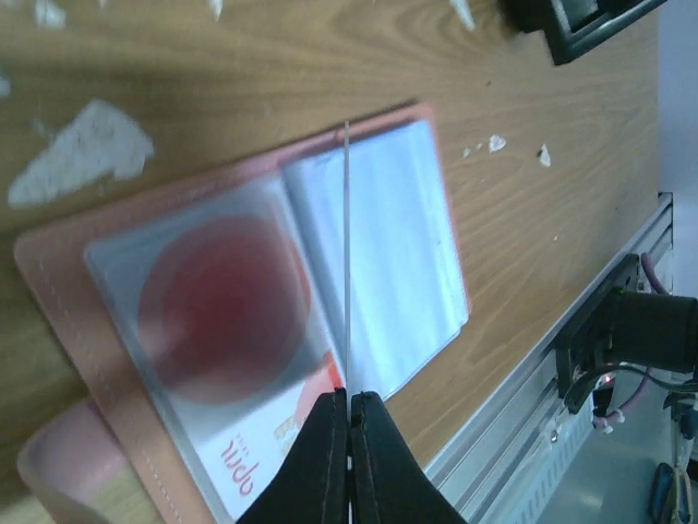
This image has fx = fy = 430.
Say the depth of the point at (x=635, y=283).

17 inches

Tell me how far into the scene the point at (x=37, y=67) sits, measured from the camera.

4 inches

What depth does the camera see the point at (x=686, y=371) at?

13 inches

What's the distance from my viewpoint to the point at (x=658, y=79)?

19 inches

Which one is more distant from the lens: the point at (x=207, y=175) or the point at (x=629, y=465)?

The point at (x=629, y=465)

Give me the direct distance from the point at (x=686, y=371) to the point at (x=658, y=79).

14 inches

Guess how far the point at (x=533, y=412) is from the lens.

12 inches

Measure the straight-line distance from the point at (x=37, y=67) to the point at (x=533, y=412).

13 inches

